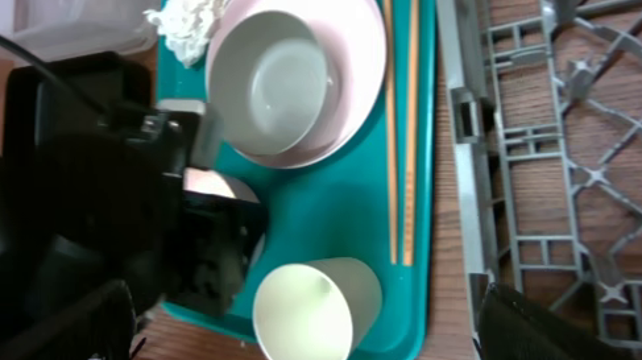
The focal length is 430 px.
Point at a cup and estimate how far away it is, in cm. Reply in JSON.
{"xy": [318, 296], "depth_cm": 30.0}
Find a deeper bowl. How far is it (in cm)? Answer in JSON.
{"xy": [272, 82], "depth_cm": 39.7}
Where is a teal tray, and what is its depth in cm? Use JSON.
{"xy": [324, 198], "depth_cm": 37.1}
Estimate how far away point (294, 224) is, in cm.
38.6
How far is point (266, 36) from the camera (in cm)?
37.8
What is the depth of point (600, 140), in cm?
27.0
